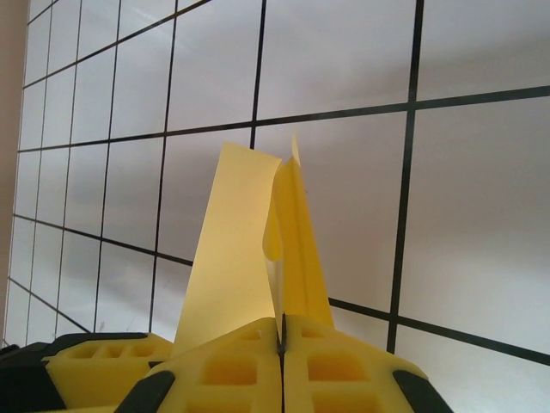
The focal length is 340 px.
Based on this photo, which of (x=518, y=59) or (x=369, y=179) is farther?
(x=369, y=179)

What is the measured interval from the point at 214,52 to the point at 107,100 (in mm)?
165

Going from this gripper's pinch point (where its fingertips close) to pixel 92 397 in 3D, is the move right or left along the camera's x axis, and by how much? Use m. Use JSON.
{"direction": "left", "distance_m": 0.075}

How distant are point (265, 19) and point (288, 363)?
215 mm

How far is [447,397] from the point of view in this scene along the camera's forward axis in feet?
0.47

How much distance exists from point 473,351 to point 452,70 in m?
0.12

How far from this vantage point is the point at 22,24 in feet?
1.81

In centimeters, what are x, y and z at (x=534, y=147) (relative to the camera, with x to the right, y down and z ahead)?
(10.0, -2.4, 12.9)

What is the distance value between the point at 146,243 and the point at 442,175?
9.39 inches

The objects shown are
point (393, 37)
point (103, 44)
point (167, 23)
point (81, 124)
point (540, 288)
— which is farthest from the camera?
point (81, 124)

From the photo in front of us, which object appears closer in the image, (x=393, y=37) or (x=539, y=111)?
(x=539, y=111)

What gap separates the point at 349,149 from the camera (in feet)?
0.58

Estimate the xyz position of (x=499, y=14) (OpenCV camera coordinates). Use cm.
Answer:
(9.2, -8.0, 13.8)

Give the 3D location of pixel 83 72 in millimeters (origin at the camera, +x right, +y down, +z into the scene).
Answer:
(-223, -160, 392)

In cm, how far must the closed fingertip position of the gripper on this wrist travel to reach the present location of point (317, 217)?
10.2

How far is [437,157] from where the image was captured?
15.0 centimetres

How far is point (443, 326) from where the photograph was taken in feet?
0.48

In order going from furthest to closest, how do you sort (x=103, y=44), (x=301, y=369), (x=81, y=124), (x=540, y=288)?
1. (x=81, y=124)
2. (x=103, y=44)
3. (x=540, y=288)
4. (x=301, y=369)

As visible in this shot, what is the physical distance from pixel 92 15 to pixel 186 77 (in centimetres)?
21.4

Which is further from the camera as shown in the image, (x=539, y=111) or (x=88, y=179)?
(x=88, y=179)

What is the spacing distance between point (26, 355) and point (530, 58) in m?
0.23

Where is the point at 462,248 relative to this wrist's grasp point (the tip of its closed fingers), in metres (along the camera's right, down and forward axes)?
(0.078, -0.018, 0.050)

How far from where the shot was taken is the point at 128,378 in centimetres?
13.5

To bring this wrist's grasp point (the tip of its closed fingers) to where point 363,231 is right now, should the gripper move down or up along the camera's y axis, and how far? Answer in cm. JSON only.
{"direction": "up", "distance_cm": 2.4}

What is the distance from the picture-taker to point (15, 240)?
20.64 inches

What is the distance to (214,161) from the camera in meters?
0.24

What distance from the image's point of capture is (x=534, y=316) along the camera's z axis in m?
0.13
